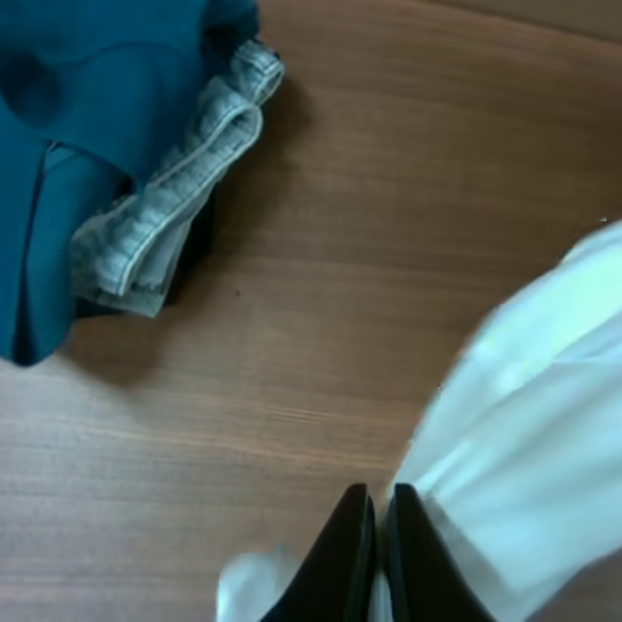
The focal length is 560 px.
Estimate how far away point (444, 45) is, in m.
0.454
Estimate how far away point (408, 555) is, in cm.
6.8
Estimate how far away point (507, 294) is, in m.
0.402
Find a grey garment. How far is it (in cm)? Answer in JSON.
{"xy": [130, 241], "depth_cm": 28.6}
